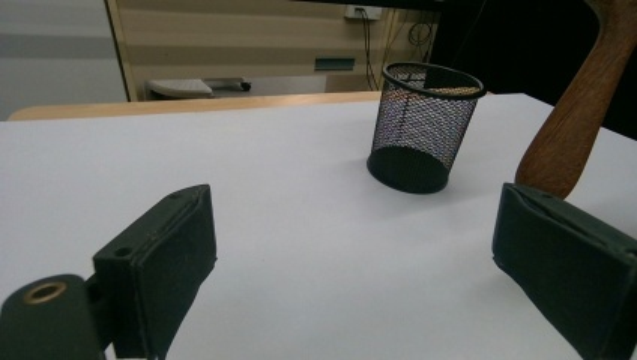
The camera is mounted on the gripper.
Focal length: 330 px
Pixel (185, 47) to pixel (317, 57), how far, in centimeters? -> ~58.1 centimeters
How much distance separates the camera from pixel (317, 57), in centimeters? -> ~153.5 centimeters
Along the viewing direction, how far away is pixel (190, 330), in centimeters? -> ~17.4 centimeters
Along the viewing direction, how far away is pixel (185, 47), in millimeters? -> ~1294 millimeters
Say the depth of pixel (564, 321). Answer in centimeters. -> ~7.1 centimeters
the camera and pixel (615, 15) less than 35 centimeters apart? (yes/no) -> yes
